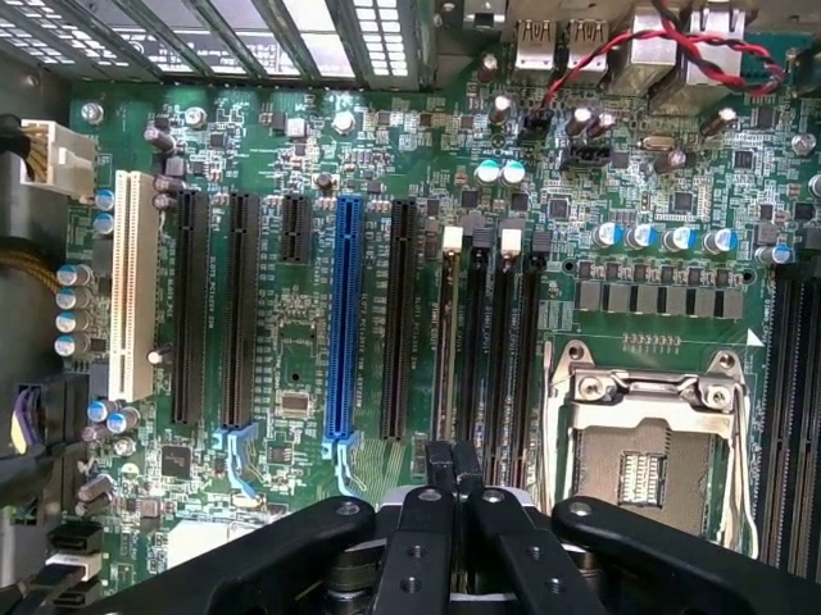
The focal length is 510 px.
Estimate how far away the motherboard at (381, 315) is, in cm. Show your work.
Real span ≈ 27.3 cm
Opposite edges: (63, 334), (775, 293)
Apparent span = √((775 - 63)² + (334 - 293)²) = 713 px
Distance = focal length · real span / apparent span = 510 · 27.3 / 713 = 19.5 cm
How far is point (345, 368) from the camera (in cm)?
19.0
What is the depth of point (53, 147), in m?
0.175
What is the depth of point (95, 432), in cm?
19.1
